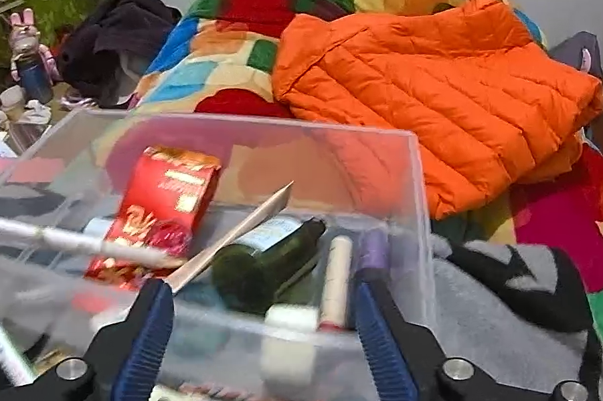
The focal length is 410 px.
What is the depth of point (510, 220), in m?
0.44
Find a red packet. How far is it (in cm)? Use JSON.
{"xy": [174, 182], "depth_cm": 27.8}
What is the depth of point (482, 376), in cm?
6.9
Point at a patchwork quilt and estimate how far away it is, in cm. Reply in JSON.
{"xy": [215, 62], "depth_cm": 69.8}
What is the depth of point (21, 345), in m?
0.22
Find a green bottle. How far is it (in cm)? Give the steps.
Position in the image: (252, 270)
Opposite edges: (222, 300), (307, 219)
Span in the image = sqrt((307 - 222)^2 + (300 - 219)^2) = 117 px
Physical span: about 6.7 cm
Distance from the camera = focal length * physical span / span in the image = 410 * 6.7 / 117 = 23.5 cm
